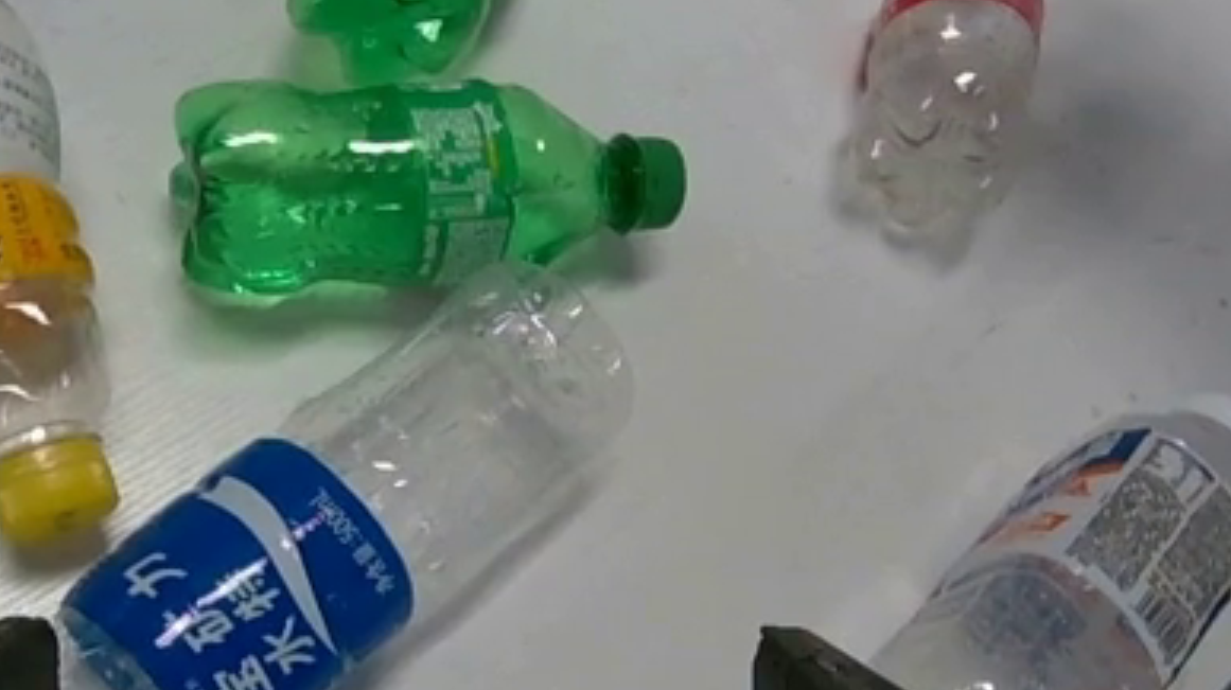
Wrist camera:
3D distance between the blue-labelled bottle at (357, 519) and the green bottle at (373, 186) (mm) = 105
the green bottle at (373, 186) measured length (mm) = 161
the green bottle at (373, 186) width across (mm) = 57
